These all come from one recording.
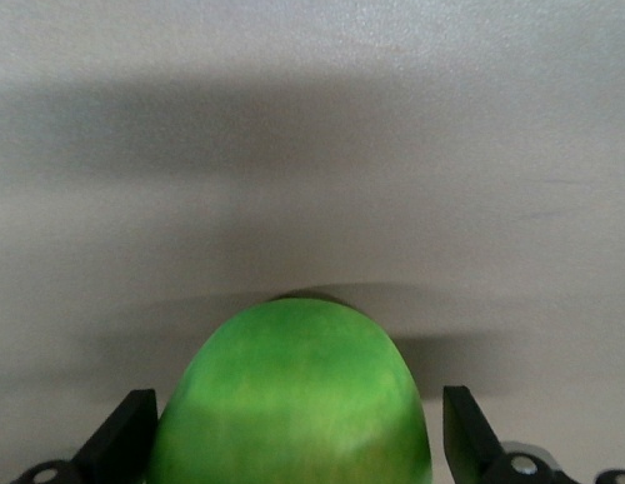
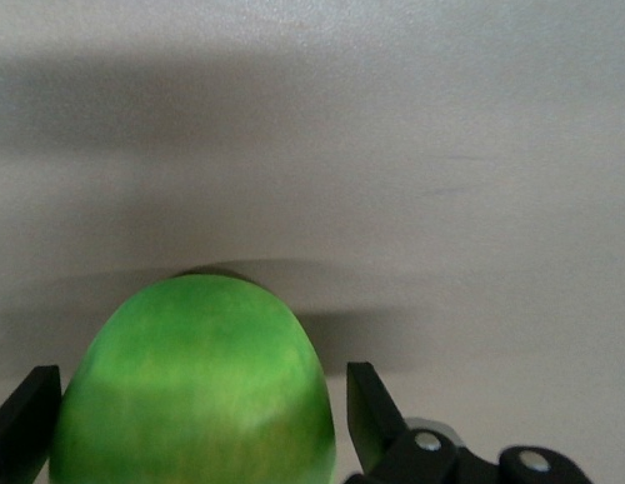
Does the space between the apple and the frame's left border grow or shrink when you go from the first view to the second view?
shrink

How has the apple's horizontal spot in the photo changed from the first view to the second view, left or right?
left

